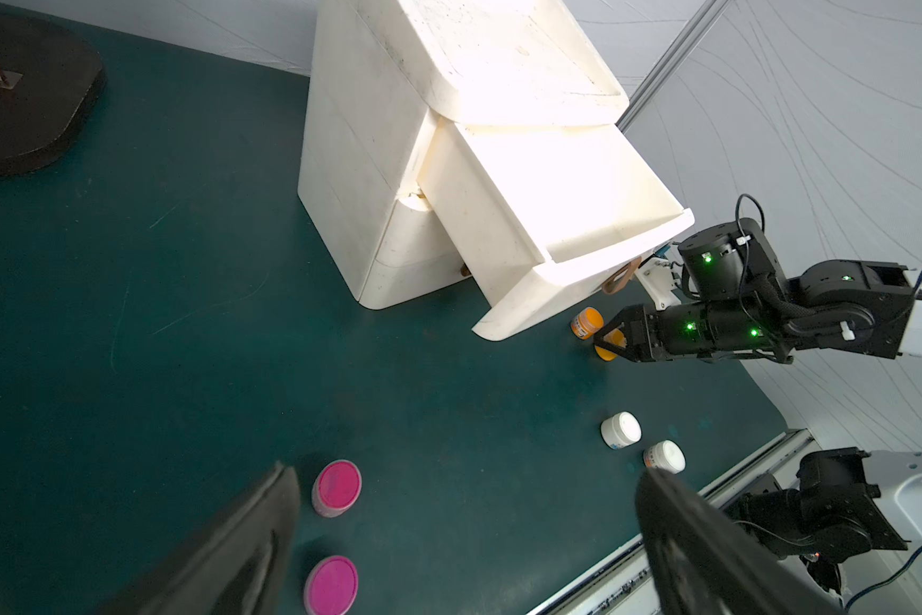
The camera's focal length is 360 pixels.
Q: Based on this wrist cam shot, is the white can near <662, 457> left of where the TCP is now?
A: no
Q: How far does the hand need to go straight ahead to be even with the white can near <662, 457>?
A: That'd be 23.1 centimeters.
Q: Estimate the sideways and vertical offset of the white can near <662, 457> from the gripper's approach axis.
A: Go 23.2 centimeters right and 27.3 centimeters down.
